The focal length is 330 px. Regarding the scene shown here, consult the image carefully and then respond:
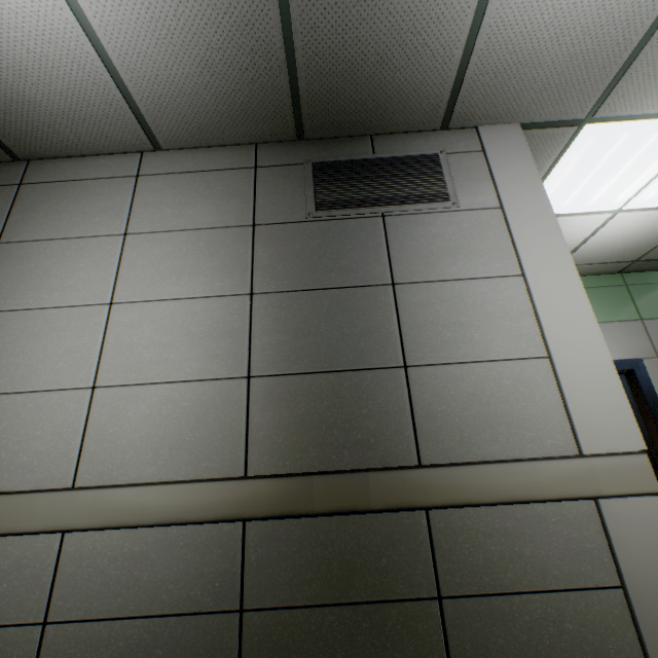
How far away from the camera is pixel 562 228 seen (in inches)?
135

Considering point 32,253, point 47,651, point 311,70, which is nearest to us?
point 47,651

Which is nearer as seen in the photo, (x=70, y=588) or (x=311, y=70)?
(x=70, y=588)

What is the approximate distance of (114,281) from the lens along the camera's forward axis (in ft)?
6.42

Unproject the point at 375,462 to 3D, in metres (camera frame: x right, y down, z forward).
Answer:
(0.22, 0.62, 1.54)

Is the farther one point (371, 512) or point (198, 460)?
point (198, 460)

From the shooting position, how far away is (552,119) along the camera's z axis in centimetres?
228

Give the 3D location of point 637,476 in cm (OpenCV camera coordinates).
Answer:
(136, 65, 144)

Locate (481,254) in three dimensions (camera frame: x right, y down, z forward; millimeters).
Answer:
(900, -439, 1939)

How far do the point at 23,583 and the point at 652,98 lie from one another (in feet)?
14.5

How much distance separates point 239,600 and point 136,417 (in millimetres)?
951

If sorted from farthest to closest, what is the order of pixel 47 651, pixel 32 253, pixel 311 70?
pixel 32 253 → pixel 311 70 → pixel 47 651

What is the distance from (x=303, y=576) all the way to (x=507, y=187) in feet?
7.89

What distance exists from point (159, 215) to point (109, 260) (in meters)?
0.42

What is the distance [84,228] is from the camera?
2107 mm

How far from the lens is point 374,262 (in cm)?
194

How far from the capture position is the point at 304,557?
1.41 m

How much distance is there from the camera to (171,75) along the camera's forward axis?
1.88 metres

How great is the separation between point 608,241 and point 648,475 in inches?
129

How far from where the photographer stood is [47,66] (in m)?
1.81

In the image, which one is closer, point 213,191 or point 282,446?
point 282,446

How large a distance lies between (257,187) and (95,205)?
42.5 inches

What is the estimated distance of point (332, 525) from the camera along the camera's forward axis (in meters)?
1.45
